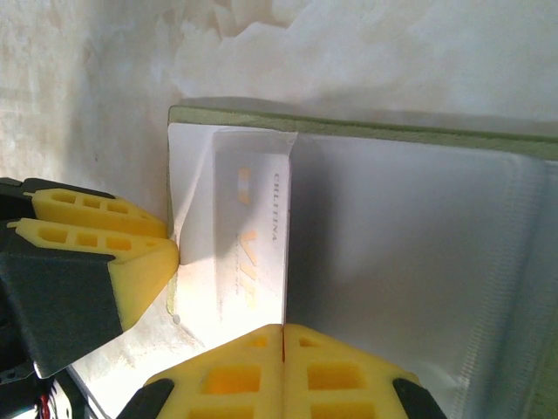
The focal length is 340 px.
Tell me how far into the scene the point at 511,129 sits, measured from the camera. roughly 7.8 centimetres
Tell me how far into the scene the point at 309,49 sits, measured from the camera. roughly 11.1 centimetres
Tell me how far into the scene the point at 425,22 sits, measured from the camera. roughly 8.8 centimetres
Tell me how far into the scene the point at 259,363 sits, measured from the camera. roughly 7.0 centimetres
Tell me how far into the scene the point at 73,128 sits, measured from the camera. roughly 24.8 centimetres
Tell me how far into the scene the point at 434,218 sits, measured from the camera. roughly 9.0 centimetres
